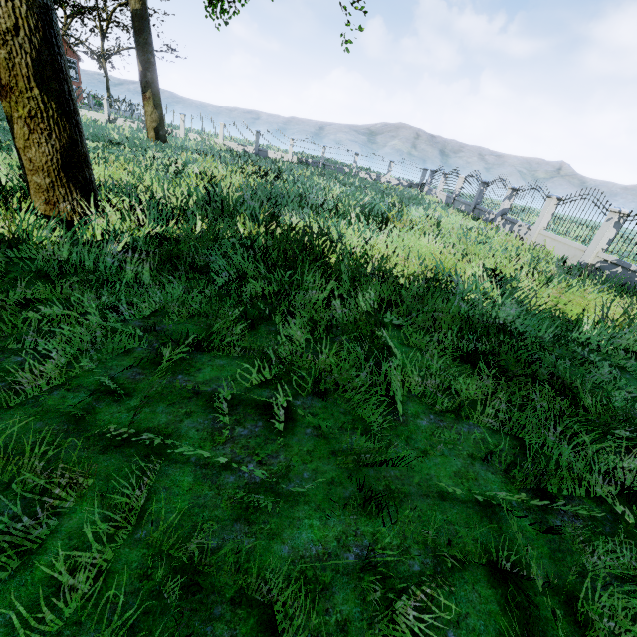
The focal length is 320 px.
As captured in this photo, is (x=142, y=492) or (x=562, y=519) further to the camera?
(x=562, y=519)

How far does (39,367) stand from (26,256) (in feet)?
9.33

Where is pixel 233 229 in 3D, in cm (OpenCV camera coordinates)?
(-204, -213, 762)

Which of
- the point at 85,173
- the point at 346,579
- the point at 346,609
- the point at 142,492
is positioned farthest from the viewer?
the point at 85,173

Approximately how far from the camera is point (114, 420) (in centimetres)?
251

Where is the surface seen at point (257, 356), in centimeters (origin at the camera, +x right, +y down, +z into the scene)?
(-68, 43, 356)

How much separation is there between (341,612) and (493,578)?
1.04m

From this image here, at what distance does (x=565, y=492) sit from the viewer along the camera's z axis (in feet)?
9.01

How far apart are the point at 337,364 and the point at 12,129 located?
238 inches

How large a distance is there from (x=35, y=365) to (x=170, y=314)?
140 centimetres

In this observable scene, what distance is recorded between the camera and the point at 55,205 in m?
5.38

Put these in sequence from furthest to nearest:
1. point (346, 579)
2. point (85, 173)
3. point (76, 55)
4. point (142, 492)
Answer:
point (76, 55)
point (85, 173)
point (142, 492)
point (346, 579)

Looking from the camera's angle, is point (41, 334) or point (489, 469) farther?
point (41, 334)

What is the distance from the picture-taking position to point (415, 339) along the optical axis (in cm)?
466

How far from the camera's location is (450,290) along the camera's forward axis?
19.2 ft

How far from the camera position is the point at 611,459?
9.68 feet

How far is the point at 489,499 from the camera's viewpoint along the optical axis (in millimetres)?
2547

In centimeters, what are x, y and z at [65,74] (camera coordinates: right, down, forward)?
(-376, -363, 473)

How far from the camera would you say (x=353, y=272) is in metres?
6.08

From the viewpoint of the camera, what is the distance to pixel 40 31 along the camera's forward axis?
429cm

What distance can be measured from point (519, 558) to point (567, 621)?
0.34m

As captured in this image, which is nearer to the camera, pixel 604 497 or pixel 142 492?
pixel 142 492

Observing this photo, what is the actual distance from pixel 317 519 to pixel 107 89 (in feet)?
196
